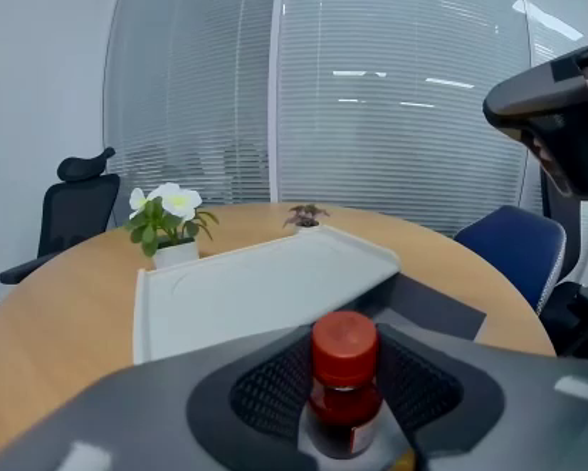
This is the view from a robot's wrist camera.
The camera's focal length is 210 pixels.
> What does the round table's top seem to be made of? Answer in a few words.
Wood or wood laminate
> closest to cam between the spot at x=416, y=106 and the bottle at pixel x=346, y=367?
The bottle at pixel x=346, y=367
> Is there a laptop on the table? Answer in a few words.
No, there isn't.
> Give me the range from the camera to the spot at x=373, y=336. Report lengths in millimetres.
86 millimeters
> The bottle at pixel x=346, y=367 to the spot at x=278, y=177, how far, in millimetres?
842 millimeters
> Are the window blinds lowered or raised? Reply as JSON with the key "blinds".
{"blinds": "lowered"}
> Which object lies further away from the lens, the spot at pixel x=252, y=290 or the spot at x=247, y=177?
The spot at x=247, y=177
